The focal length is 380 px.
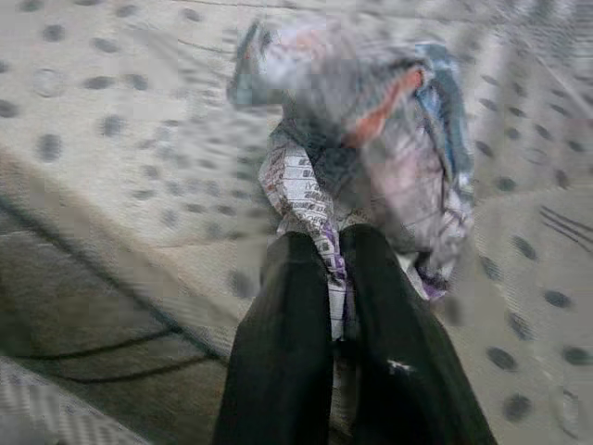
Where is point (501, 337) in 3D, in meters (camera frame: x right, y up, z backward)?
(0.051, -0.029, -0.094)

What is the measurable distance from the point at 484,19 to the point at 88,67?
0.16 m

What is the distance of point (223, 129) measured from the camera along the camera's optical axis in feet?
0.34

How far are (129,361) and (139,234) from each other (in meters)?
0.03

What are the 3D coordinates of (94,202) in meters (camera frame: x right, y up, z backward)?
(-0.047, 0.004, -0.089)

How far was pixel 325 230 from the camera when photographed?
9.0 cm

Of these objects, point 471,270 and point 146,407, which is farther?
point 471,270

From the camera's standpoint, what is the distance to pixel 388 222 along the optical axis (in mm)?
102

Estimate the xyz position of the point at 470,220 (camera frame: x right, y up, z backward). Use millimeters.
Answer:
(51, 0, -109)

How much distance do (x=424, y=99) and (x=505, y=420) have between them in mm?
80

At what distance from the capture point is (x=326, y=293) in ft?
0.25

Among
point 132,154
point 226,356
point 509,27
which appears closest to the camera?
point 226,356

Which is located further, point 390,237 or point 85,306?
point 390,237

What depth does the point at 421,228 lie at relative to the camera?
10.5 centimetres

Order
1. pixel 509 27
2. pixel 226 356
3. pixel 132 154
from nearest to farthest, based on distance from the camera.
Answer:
pixel 226 356 → pixel 132 154 → pixel 509 27

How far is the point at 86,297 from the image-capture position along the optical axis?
79 mm

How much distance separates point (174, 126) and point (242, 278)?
0.05 metres

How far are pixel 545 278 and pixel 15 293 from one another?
0.436ft

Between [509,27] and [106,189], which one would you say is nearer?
[106,189]

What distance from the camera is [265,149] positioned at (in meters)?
0.10

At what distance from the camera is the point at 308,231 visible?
9.3 cm

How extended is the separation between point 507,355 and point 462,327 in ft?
0.04

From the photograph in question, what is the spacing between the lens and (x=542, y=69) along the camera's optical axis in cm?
16.0
